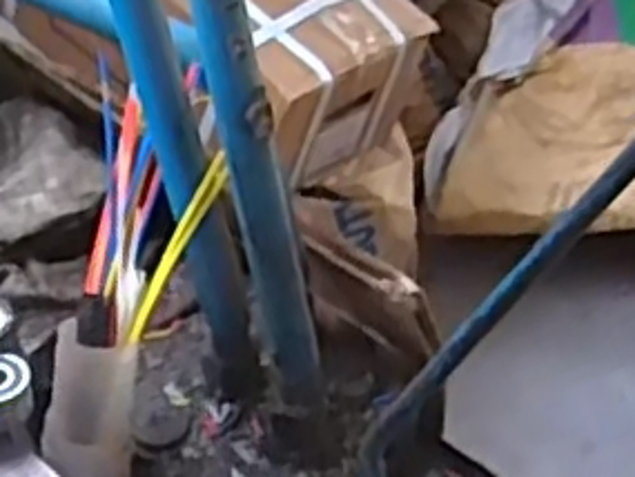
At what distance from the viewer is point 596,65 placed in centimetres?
141.5

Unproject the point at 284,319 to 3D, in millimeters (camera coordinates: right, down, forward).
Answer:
(-18, 44, 693)

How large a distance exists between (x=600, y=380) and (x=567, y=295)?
3.97 inches

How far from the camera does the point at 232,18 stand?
584mm

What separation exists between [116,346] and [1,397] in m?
0.07

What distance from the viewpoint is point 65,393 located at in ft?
2.29

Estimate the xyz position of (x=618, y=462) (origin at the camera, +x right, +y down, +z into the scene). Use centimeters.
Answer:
(30.2, 22.5, 124.3)

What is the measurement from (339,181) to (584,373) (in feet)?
1.06

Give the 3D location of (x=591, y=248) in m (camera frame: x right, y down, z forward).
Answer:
(0.297, 0.010, 1.356)

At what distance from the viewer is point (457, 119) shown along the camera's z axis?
1424 mm

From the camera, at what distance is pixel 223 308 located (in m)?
0.74

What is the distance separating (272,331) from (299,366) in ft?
0.09

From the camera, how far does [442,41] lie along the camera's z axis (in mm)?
1556

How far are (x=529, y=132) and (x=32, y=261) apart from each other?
2.360ft

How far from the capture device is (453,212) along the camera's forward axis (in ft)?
4.53

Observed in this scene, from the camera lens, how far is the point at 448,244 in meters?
1.40

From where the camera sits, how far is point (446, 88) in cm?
149.8

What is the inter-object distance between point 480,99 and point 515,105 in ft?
0.15
